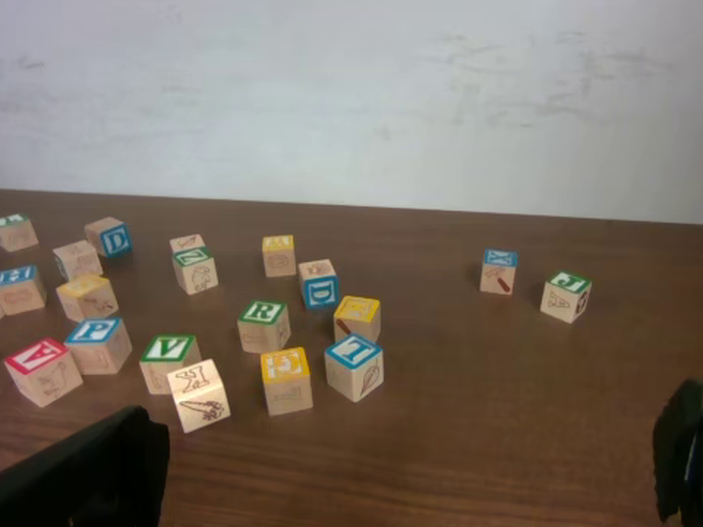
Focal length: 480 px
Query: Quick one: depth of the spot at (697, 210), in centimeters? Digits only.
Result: 55.4
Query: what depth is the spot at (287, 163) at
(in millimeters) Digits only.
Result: 631
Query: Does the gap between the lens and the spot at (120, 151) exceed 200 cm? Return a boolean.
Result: false
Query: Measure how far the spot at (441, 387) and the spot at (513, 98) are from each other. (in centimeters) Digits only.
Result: 36.2
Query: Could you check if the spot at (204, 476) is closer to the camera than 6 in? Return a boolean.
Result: false
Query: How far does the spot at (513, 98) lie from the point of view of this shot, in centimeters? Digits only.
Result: 53.5
